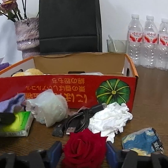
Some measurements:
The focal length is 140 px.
- How far away from the viewer does the spot at (x=91, y=64) sit?
- 46.0 cm, roughly.
- Which has the lower depth value, the green packet near (x=19, y=124) or the blue wrapper near (x=142, y=142)?
- The blue wrapper, by the look of it.
- Depth estimate for the spot at (x=93, y=26), please.
- The spot at (x=93, y=26) sits about 49.1 cm away.
- Looking at this photo, what's the depth of the crumpled white tissue near (x=110, y=119)?
- The depth is 18.7 cm.
- depth from camera for the plastic bag ball near (x=49, y=108)
- It's about 19.7 cm away.
